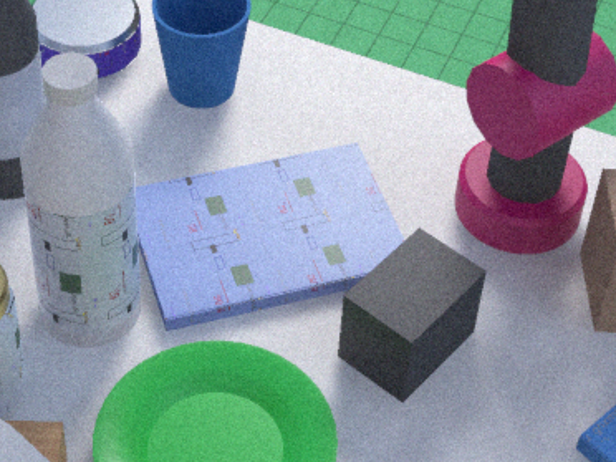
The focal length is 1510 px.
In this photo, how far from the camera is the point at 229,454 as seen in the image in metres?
0.911

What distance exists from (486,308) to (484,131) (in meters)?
0.117

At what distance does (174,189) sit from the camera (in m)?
1.040

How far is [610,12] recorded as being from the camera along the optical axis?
2.280 m

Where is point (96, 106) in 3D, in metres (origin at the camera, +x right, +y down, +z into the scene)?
(-0.119, -0.070, 0.845)

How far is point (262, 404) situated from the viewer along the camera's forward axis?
3.068 feet

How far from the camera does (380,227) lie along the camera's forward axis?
1.025 meters

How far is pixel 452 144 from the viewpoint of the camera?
43.26 inches

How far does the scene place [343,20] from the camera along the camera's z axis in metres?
2.238

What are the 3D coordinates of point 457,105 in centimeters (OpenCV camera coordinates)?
(11.3, -9.4, 112.7)

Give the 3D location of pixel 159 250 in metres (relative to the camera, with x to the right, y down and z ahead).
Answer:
(-0.098, 0.013, 1.003)

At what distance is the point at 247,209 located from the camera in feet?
3.382

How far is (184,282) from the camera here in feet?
3.235
